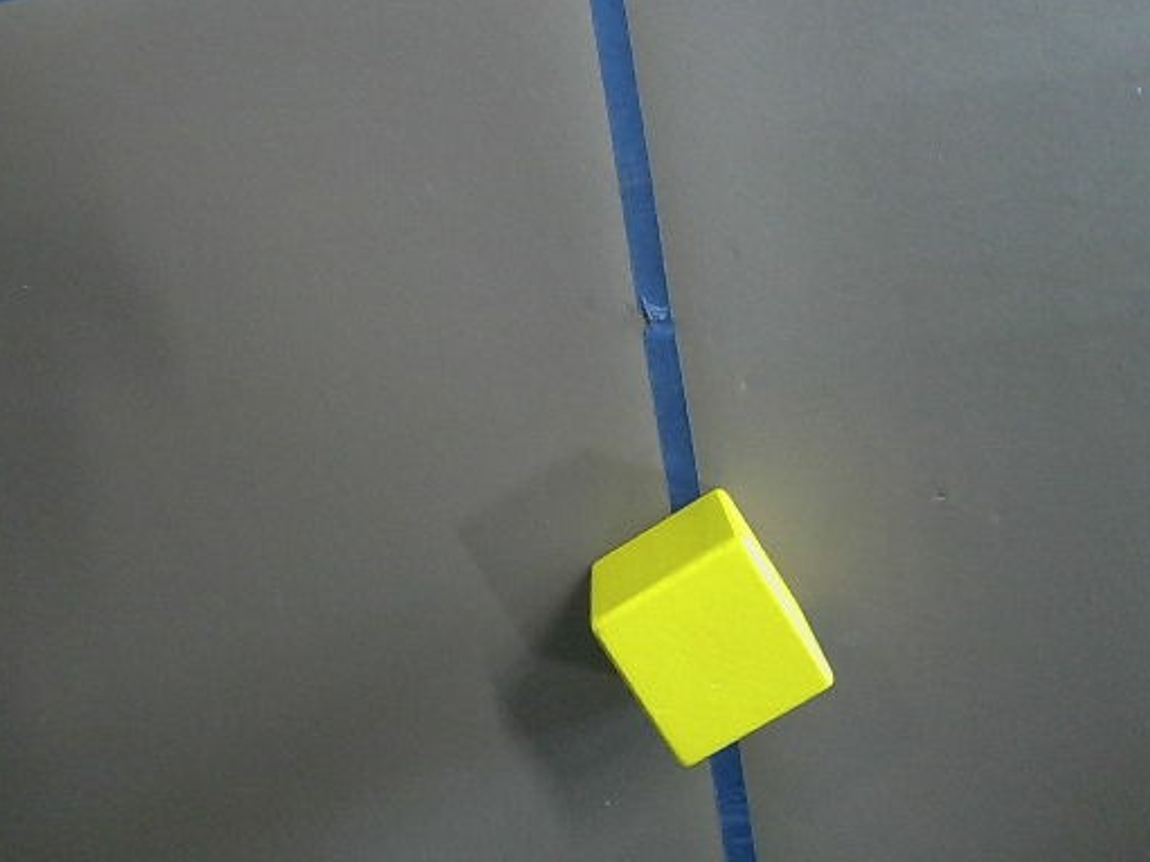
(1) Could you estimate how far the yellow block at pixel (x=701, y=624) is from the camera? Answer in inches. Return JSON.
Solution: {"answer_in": 11.0}
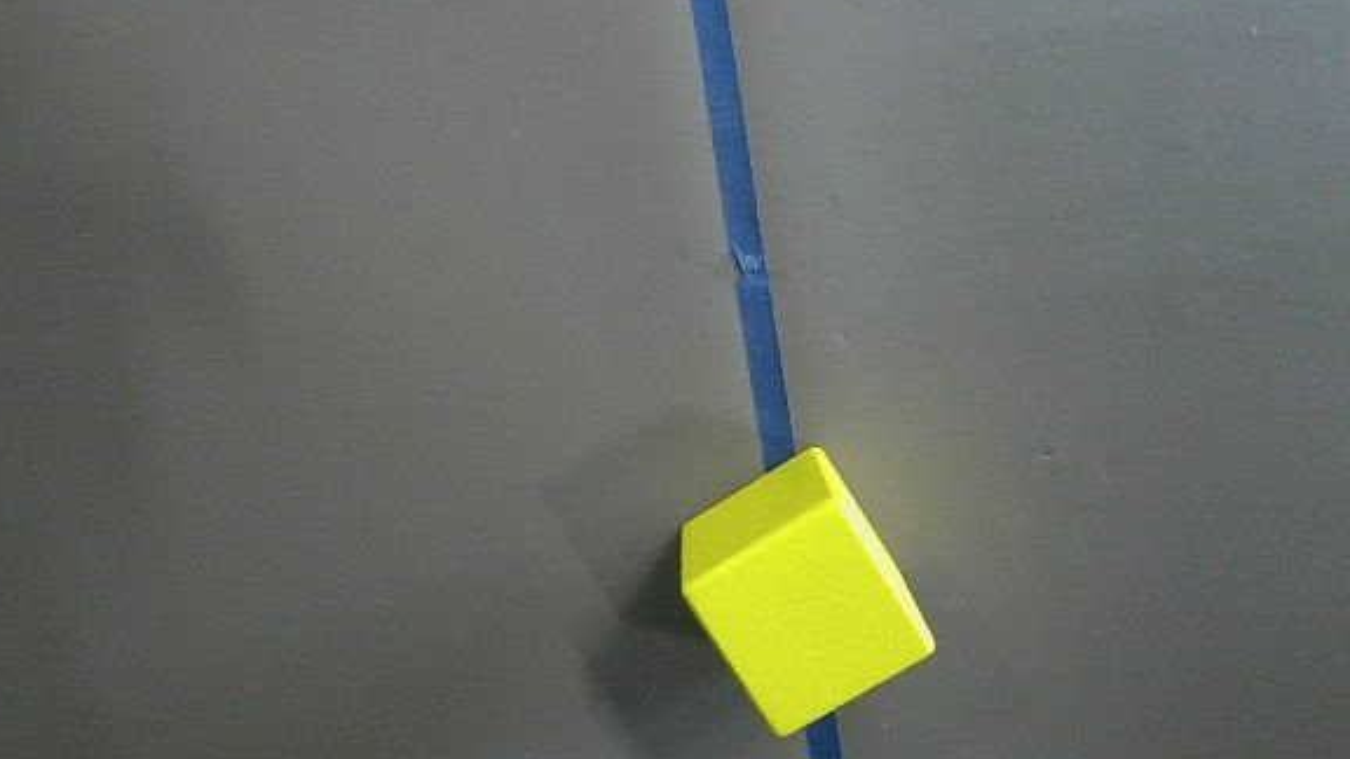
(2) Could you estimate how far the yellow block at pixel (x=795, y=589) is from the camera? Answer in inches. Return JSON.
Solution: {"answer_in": 11.0}
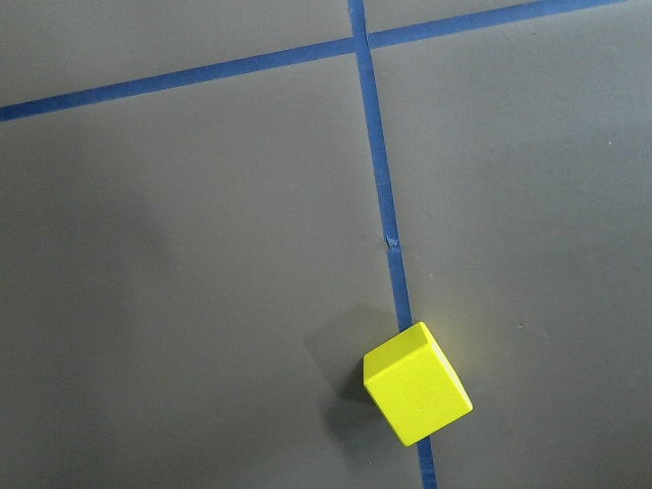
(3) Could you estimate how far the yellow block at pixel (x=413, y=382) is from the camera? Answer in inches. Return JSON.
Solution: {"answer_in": 11.1}
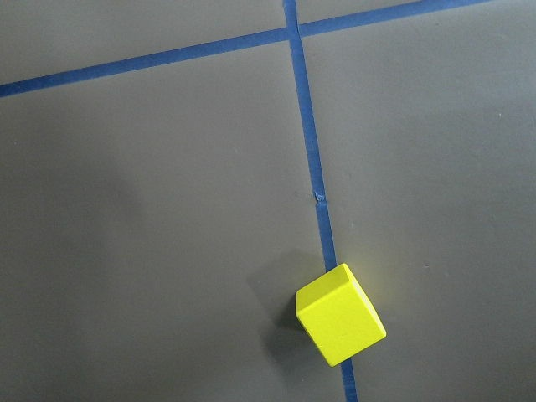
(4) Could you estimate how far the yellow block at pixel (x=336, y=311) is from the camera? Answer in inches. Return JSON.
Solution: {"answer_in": 11.0}
